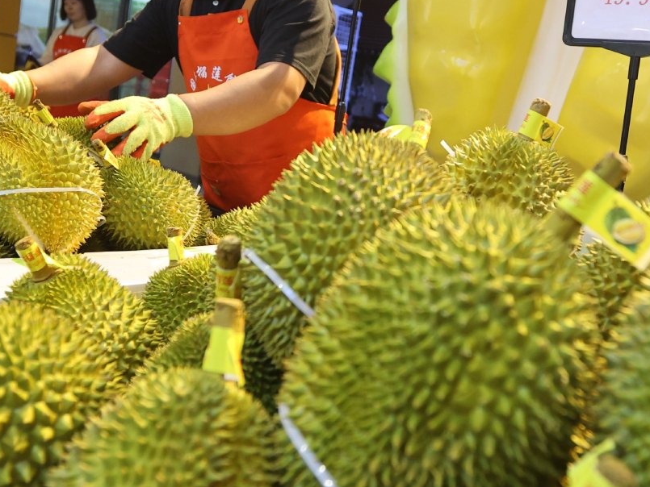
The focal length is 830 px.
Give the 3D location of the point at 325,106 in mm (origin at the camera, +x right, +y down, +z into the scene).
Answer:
(6, -418, 2489)

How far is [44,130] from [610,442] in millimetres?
1416

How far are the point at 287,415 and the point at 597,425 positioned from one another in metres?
0.26

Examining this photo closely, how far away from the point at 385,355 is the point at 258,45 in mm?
1965

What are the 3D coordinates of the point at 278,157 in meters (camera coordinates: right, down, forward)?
(-0.13, -0.26, 2.44)

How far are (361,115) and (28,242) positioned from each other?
8.41 metres

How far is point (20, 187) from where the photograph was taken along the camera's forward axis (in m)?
1.57

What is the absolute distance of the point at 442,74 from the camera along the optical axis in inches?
75.8

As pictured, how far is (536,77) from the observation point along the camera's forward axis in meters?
1.90

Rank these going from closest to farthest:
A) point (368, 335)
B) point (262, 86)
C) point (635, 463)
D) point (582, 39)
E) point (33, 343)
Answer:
point (635, 463)
point (368, 335)
point (33, 343)
point (582, 39)
point (262, 86)

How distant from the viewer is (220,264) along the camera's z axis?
0.83 metres

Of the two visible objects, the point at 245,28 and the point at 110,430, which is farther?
the point at 245,28

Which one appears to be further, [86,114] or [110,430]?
[86,114]

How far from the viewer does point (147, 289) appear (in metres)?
1.28

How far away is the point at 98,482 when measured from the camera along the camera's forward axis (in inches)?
26.5

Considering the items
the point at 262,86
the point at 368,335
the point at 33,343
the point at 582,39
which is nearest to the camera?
the point at 368,335

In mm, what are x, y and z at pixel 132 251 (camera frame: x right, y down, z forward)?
(-394, 13, 1734)

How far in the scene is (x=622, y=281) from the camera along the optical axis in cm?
87

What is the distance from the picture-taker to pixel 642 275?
865mm

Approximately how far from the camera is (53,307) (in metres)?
1.07

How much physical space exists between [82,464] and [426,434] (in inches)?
11.2

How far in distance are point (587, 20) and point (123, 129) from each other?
105 cm

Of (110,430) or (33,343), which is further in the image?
(33,343)
